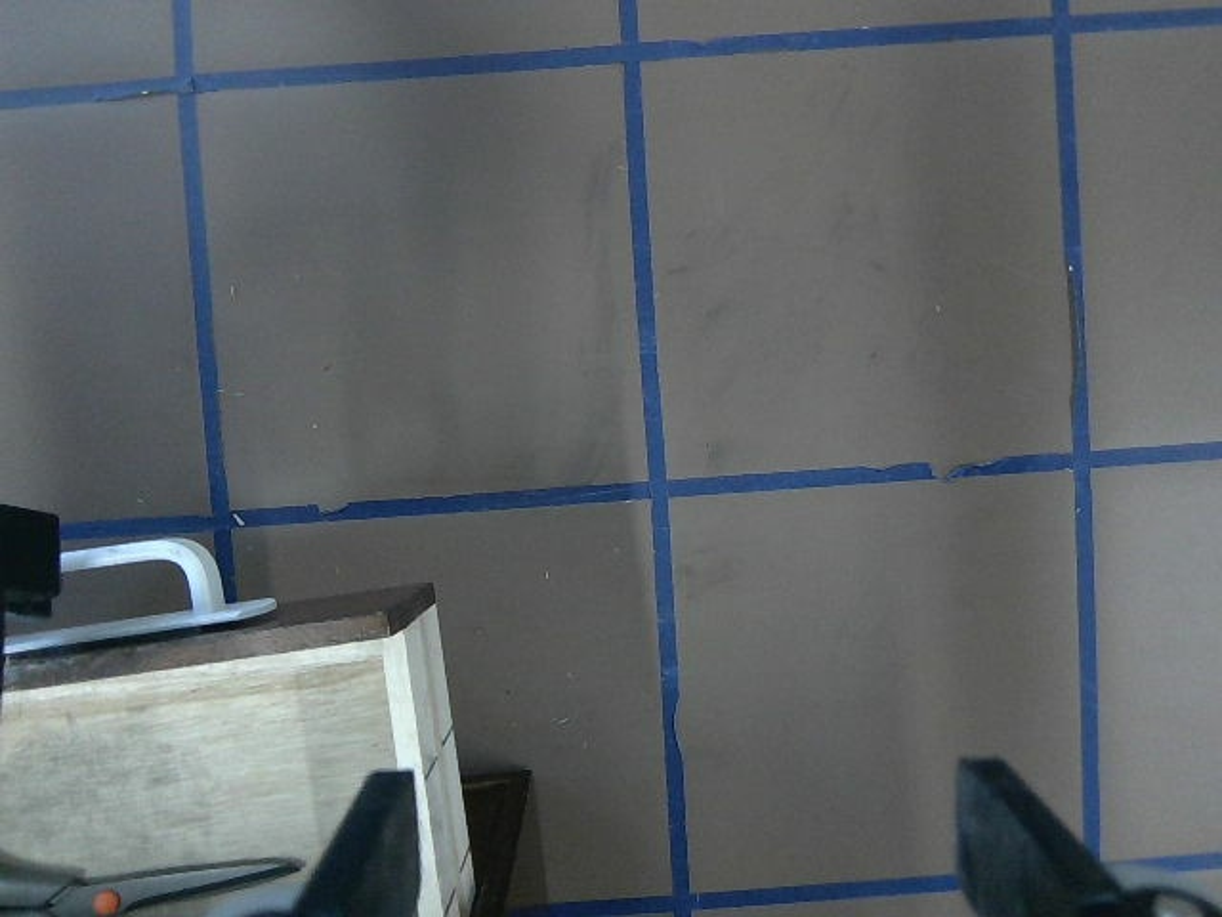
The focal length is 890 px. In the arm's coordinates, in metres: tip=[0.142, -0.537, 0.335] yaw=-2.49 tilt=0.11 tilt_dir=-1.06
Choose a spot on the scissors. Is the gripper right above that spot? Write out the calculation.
Scissors: pixel (31, 889)
Spot straight below the gripper: (633, 568)
Error right in the image ≈ -0.262 m
Error up in the image ≈ -0.118 m
Image right, in the arm's axes = (cos(yaw), sin(yaw)) = (cos(-2.49), sin(-2.49)) = (-0.795, -0.606)
Image up, in the arm's axes = (-sin(yaw), cos(yaw)) = (0.606, -0.795)
Move = error right × image right + error up × image up = -0.262 × (-0.795, -0.606) + (-0.118) × (0.606, -0.795) = (0.137, 0.253) m
Goal = tip + move = (0.142, -0.537) + (0.137, 0.253) = (0.279, -0.284) m
Length of the move = √(0.137² + 0.253²) = 0.288 m
Lined up (within 0.02 m)? 0.288 ≥ 0.02, so no
